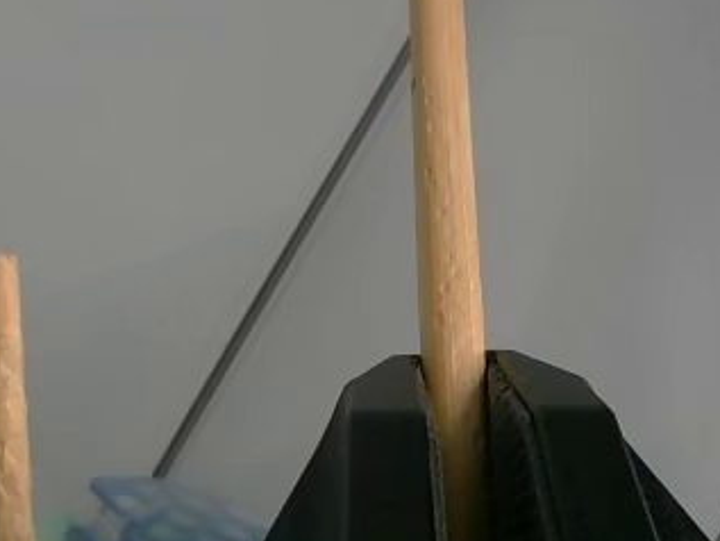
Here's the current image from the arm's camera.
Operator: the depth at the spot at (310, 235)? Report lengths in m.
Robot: 0.957 m
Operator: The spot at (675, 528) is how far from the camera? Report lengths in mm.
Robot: 67 mm
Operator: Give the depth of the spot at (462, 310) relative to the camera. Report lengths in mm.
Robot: 90 mm
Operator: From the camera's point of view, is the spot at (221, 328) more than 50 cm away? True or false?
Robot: true
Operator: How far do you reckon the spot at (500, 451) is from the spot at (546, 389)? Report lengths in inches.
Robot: 0.3 in
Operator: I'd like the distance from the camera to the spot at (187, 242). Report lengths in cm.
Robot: 84.9 cm
